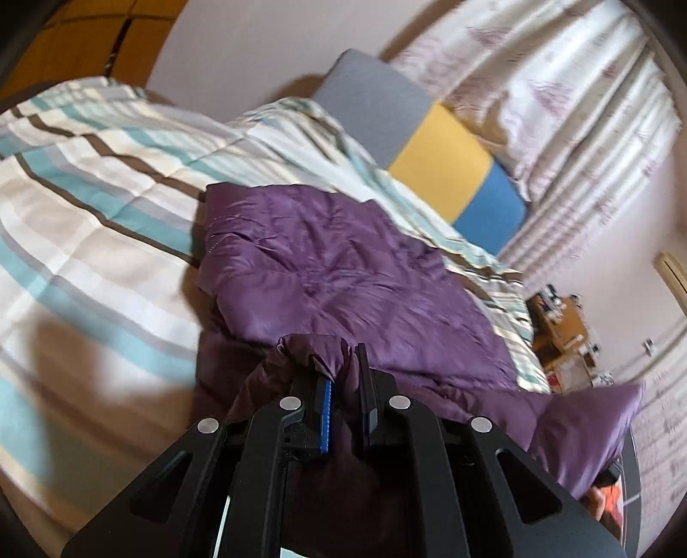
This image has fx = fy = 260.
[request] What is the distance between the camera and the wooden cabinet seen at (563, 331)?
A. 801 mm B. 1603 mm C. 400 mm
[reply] B. 1603 mm
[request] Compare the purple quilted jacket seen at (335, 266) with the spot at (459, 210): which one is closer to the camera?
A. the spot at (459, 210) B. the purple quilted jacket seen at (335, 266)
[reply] B. the purple quilted jacket seen at (335, 266)
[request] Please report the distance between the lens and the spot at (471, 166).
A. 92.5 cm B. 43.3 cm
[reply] A. 92.5 cm
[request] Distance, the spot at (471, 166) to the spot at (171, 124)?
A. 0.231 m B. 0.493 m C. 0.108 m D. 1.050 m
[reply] D. 1.050 m
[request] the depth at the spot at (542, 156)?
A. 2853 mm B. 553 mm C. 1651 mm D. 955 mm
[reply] D. 955 mm
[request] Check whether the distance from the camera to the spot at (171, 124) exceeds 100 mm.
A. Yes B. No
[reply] A. Yes
